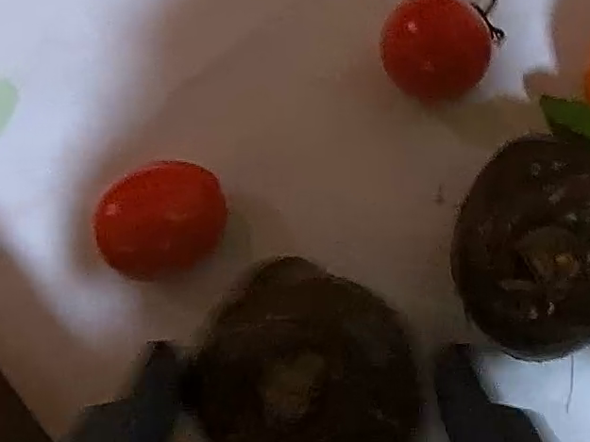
To slide the dark fruit near (555, 236) until it touches the red tomato near (161, 219), which way, right or left, must the dark fruit near (555, 236) be pushed as seen in the image?
[1] left
[2] right

[1] left

Poking the red tomato near (161, 219) so it moves away from the image's vertical centre line: left or right side?
[1] right
[2] left

[1] right

If the image were rotated by four quarter turns, would the dark fruit near (555, 236) sit on the right or left?
[1] left
[2] right

[2] right

